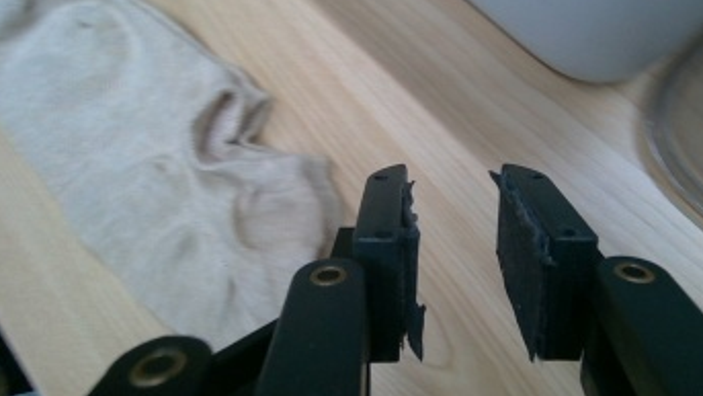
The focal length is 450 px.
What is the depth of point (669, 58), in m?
0.171
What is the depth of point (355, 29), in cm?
18.7
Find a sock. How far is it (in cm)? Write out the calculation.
Location: (156, 159)
Edges: (67, 220), (229, 66)
Span in pixels = √((229 - 67)² + (220 - 66)²) = 224 px
Real span ≈ 8.9 cm
Depth = focal length × real span / span in pixels = 450 × 8.9 / 224 = 17.9 cm
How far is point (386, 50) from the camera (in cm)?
18.3
